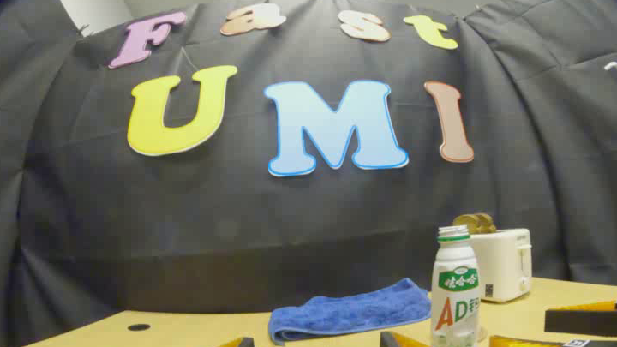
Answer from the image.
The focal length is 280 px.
(1) quick q: point (225,132) under 0.5 m from the cam?
1: No
2: Yes
Solution: 1
(2) I want to know how far point (470,88) is from the camera.
1: 1.207 m
2: 0.754 m
Solution: 2
(3) Which object has the greater depth, point (406,27) or point (242,113)?
1: point (242,113)
2: point (406,27)
Solution: 2
(4) For this image, determine the depth of point (203,106).
1: 0.672 m
2: 0.351 m
Solution: 1
(5) What is the true 3D distance from point (242,113) to point (470,88)?
1: 0.108 m
2: 0.377 m
3: 0.706 m
4: 0.202 m
Solution: 3
(6) how far away is point (519,93) from the camera in this shot
1: 0.171 m
2: 0.467 m
3: 0.283 m
4: 0.770 m
Solution: 4
